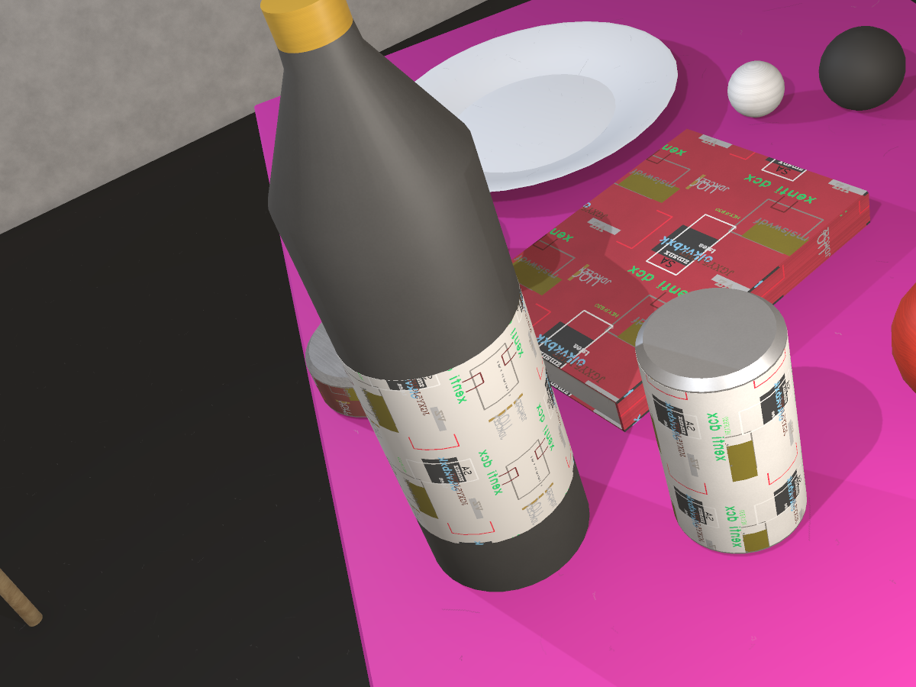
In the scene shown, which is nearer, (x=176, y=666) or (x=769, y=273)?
(x=769, y=273)

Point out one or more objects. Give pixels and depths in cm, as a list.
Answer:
- can (725, 417): 48.1 cm
- book (670, 252): 69.4 cm

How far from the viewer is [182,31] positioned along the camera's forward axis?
3004 millimetres

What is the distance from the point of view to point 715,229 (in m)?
0.70

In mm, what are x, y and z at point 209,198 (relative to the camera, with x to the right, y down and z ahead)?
(-646, -378, 2912)

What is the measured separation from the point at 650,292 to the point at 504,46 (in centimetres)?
37.8

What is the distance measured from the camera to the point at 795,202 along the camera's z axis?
69.6cm

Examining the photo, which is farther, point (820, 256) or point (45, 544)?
point (45, 544)

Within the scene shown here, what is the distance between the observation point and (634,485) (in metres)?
0.60

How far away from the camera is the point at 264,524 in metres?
2.00

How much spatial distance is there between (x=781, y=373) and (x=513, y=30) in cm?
62.7

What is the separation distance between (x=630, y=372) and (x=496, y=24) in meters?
0.52

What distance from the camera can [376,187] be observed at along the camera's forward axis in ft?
1.37

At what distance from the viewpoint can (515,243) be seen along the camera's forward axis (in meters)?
0.79

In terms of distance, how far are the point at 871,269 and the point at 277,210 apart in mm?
390

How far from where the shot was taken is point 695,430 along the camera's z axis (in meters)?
0.49

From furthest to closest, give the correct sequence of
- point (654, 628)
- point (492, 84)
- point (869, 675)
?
1. point (492, 84)
2. point (654, 628)
3. point (869, 675)

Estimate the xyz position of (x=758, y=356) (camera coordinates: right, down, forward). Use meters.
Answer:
(0.127, 0.006, 0.473)
